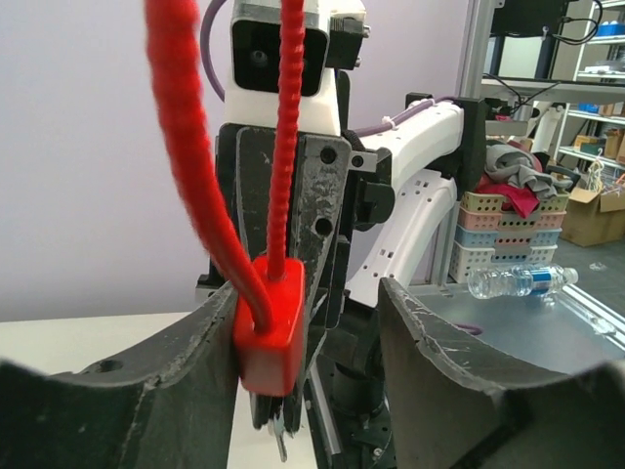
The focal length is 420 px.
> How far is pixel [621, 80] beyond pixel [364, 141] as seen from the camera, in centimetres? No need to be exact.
325 centimetres
